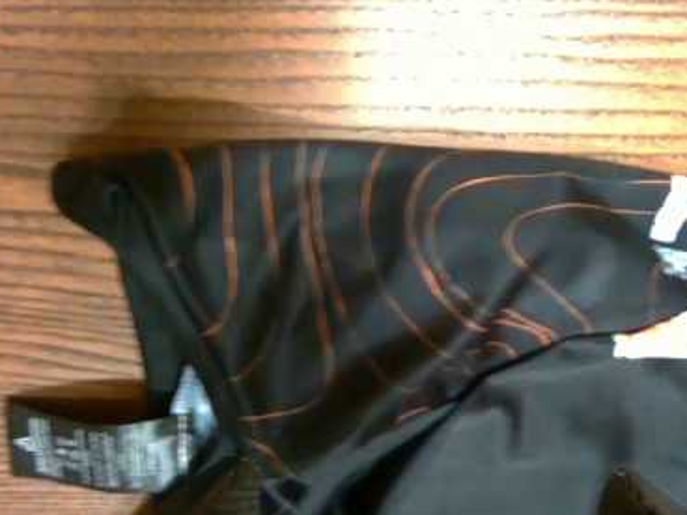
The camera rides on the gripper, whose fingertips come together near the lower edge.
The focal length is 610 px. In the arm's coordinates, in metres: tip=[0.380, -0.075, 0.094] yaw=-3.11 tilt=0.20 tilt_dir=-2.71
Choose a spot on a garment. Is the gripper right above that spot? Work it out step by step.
Garment: at (404, 295)
Where the gripper would land: (373, 279)
Gap right in the picture ≈ 0.009 m
Gap up in the picture ≈ -0.005 m
Picture right, in the arm's axes = (cos(yaw), sin(yaw)) = (cos(-3.11), sin(-3.11)) = (-1.000, -0.032)
Picture up, in the arm's axes = (-sin(yaw), cos(yaw)) = (0.032, -1.000)
Move = gap right × picture right + gap up × picture up = 0.009 × (-1.000, -0.032) + (-0.005) × (0.032, -1.000) = (-0.009, 0.005) m
New position = tip + move = (0.380, -0.075) + (-0.009, 0.005) = (0.371, -0.070) m
Length of the move = √((-0.009)² + 0.005²) = 0.010 m
Lined up (within 0.02 m)? 0.010 < 0.02, so yes
